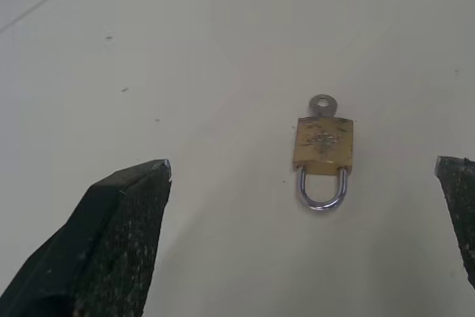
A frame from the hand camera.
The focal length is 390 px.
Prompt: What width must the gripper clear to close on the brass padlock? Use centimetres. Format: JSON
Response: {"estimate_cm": 2.3}

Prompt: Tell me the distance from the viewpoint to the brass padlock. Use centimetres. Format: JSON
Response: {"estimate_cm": 15.7}

